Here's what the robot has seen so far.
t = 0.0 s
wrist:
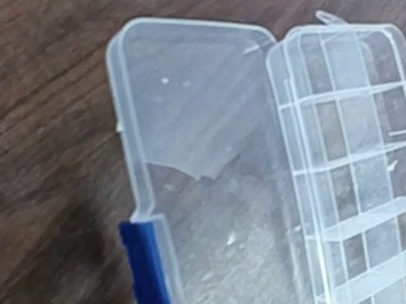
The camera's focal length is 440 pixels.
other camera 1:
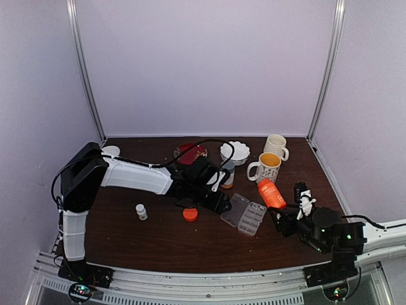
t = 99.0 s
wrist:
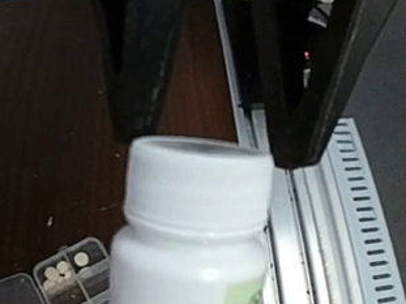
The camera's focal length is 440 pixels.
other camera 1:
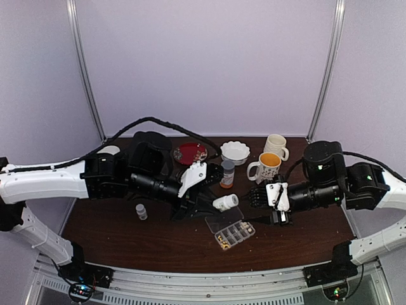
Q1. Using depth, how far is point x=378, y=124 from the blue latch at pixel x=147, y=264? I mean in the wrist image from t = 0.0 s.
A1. 12.1 centimeters.

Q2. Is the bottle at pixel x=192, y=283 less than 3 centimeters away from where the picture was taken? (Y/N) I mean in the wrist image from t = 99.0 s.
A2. N.

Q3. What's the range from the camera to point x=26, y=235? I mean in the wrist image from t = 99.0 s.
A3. 37.9 centimeters.

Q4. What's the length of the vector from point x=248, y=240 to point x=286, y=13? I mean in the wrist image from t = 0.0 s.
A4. 9.1 centimeters.

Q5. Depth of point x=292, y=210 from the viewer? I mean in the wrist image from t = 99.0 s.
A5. 39.9 centimeters.

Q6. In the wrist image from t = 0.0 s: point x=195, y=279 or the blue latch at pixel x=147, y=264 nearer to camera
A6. The blue latch at pixel x=147, y=264.

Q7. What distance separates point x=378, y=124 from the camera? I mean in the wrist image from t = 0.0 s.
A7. 17.8 centimeters.

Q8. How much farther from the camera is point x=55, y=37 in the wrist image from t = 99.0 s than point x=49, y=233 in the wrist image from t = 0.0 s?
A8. 41.0 centimeters.

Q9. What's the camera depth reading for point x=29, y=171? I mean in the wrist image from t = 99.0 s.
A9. 41.8 centimeters.

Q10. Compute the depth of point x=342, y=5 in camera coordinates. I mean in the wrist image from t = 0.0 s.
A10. 18.6 centimeters.

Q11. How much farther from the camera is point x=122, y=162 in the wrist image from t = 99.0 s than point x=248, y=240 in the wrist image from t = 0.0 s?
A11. 27.6 centimeters.

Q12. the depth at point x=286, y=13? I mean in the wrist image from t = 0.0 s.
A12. 17.0 centimeters.

